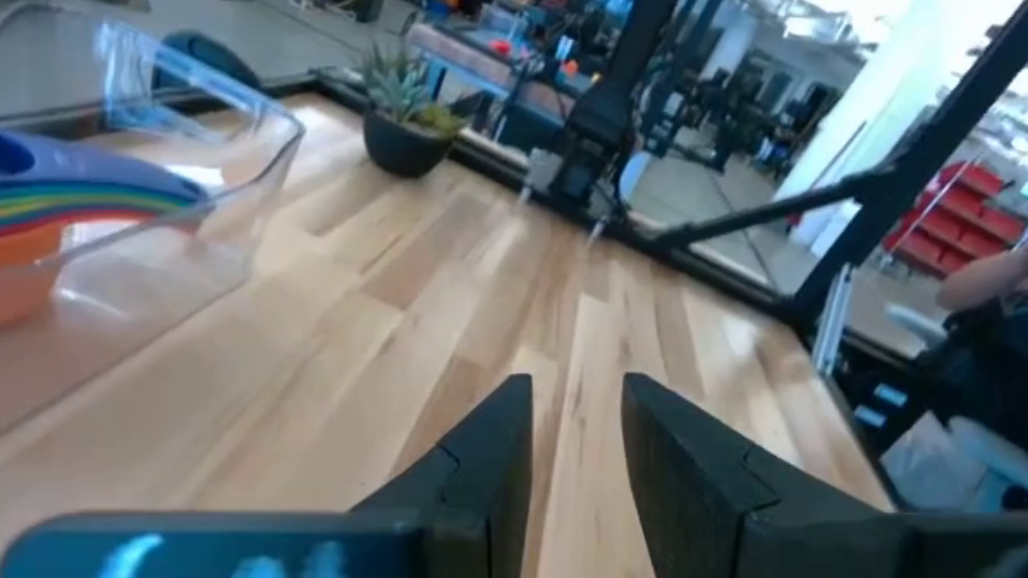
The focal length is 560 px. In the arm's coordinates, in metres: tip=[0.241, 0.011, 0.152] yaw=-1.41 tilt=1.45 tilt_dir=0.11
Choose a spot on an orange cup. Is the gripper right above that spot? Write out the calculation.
Orange cup: at (16, 284)
Spot straight below the gripper: below the picture
Error right in the picture ≈ -0.208 m
Error up in the picture ≈ 0.137 m
Picture right, in the arm's axes = (cos(yaw), sin(yaw)) = (cos(-1.41), sin(-1.41)) = (0.160, -0.987)
Picture up, in the arm's axes = (-sin(yaw), cos(yaw)) = (0.987, 0.160)
Move = error right × picture right + error up × picture up = -0.208 × (0.160, -0.987) + 0.137 × (0.987, 0.160) = (0.102, 0.227) m
New position = tip + move = (0.241, 0.011) + (0.102, 0.227) = (0.343, 0.238) m
Length of the move = √(0.102² + 0.227²) = 0.249 m
Lined up (within 0.02 m)? 0.249 ≥ 0.02, so no
